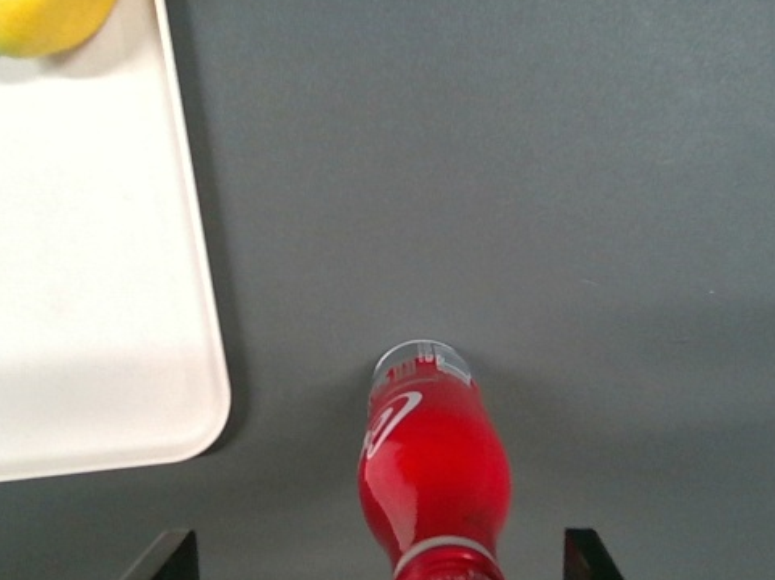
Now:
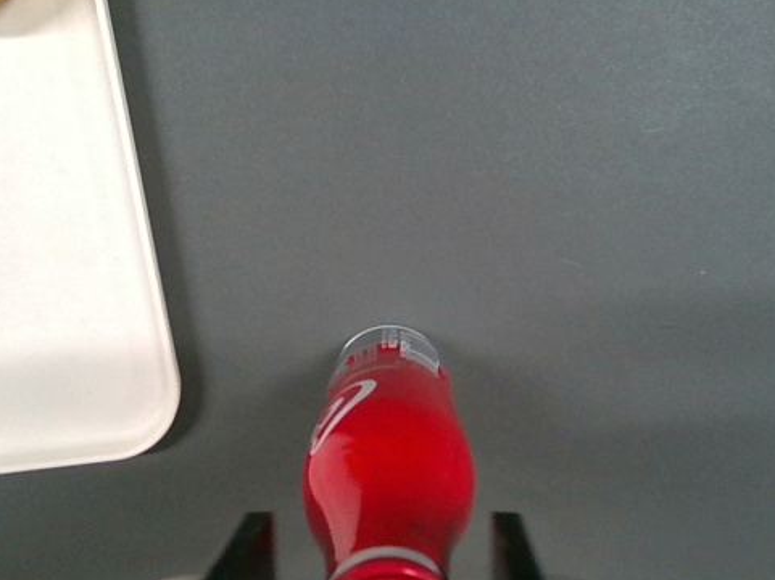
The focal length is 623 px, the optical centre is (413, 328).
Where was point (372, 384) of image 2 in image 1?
[418, 396]
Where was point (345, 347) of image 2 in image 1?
[382, 360]
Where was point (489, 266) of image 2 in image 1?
[514, 285]
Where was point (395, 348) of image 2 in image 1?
[432, 362]
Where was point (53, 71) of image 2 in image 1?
[121, 108]
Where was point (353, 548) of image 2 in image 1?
[415, 539]
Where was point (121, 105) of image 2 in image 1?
[182, 139]
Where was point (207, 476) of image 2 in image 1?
[252, 477]
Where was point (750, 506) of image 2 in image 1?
[756, 509]
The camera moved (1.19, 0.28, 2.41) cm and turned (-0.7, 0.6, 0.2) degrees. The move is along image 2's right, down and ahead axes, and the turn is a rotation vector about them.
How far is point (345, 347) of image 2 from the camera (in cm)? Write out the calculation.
Match in image 1: (382, 360)
Lens distortion: small
With the camera's turn undone = (382, 360) rotated by (0.7, -0.6, -0.2) degrees = (376, 353)
Disparity in x = 376 - 345 = 31 px
Pixels from centre = 376 - 413 = -37 px
Depth = (focal length * move right - pixels from centre * move ahead) / disparity = (623 * 1.19 - (-37) * 2.41) / 31 = (741.37 - (-89.17)) / 31 = 830.54 / 31 = 26.8 cm
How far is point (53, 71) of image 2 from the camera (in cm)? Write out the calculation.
Match in image 1: (121, 108)
Lens distortion: small
With the camera's turn undone = (121, 108) rotated by (0.7, -0.6, -0.2) degrees = (111, 99)
Disparity in x = 111 - 53 = 58 px
Pixels from centre = 111 - 413 = -302 px
Depth = (focal length * move right - pixels from centre * move ahead) / disparity = (623 * 1.19 - (-302) * 2.41) / 58 = (741.37 - (-727.82)) / 58 = 1469.19 / 58 = 25.3 cm
